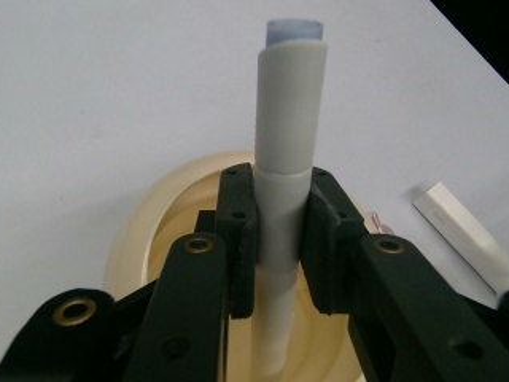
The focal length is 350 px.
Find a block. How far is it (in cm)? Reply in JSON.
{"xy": [462, 231], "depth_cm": 24.1}
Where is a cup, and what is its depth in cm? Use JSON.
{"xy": [151, 231], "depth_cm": 10.7}
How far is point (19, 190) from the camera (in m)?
0.196
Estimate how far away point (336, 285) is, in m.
0.081
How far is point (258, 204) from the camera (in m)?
0.096
